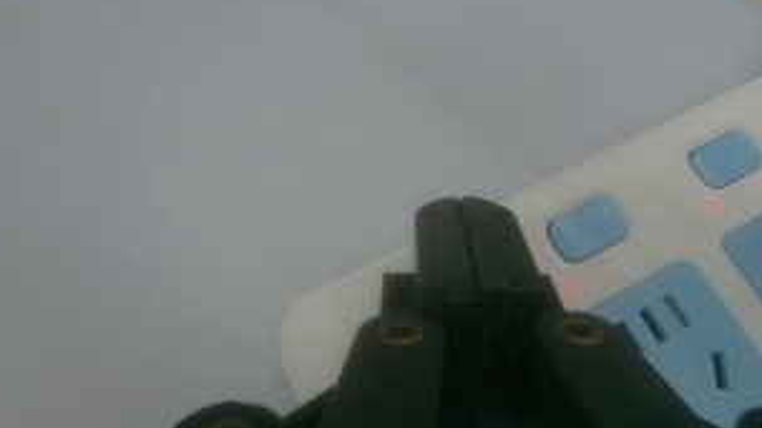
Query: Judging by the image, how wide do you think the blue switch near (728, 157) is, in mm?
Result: Something like 11mm.
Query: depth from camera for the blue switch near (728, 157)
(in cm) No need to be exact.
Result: That's 14cm.
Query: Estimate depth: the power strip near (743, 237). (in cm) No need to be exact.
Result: Approximately 13cm.
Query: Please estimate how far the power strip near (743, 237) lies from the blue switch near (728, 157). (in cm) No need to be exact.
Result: They're about 2cm apart.
